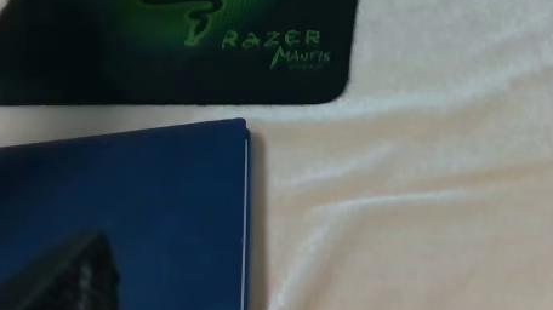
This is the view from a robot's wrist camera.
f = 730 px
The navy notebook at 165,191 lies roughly 33.6 centimeters from the fingertips.
